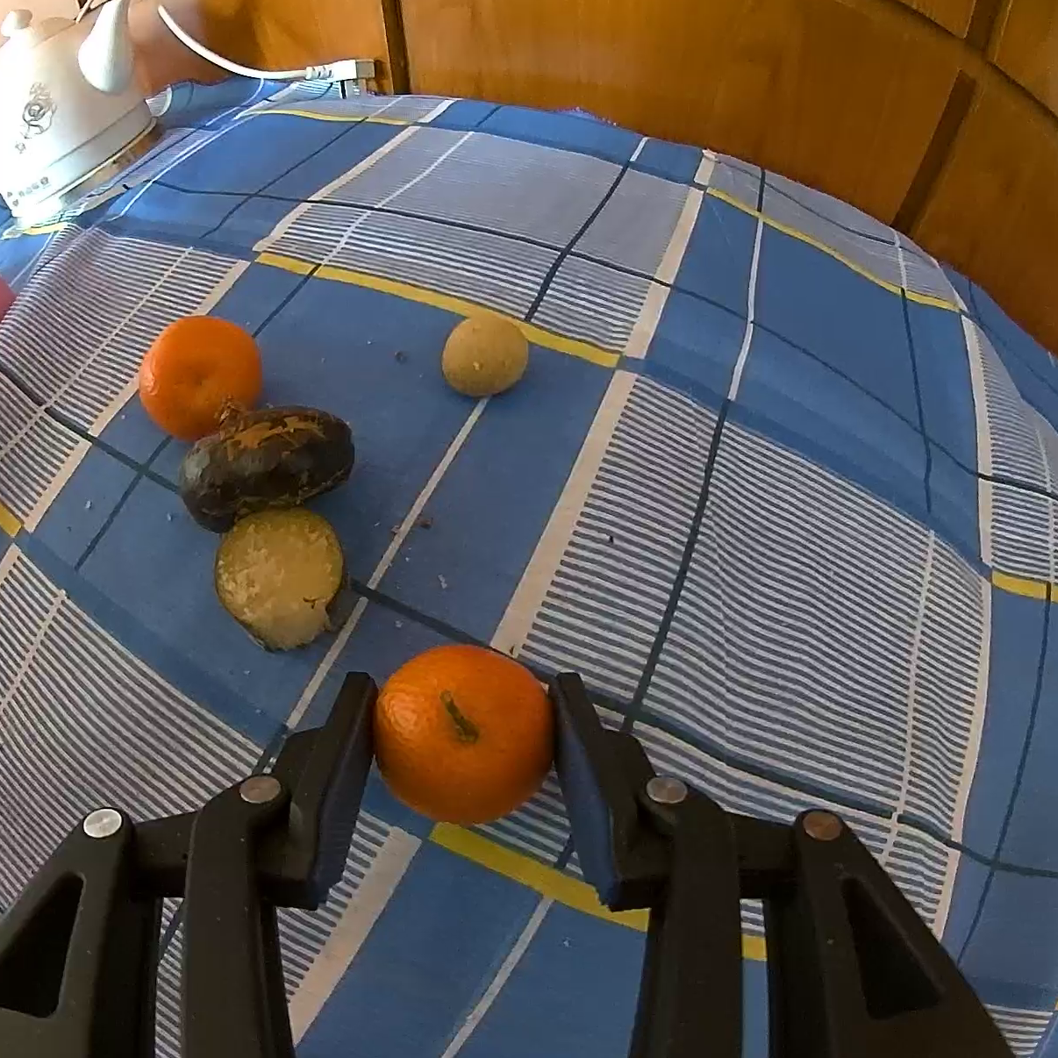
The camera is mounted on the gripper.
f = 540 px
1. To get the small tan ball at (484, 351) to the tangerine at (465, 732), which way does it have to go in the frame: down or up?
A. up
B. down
B
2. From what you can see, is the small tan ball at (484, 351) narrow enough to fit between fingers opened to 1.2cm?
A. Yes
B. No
B
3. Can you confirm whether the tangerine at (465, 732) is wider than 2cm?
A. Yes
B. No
A
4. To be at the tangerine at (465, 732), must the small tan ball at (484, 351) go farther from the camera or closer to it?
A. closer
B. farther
A
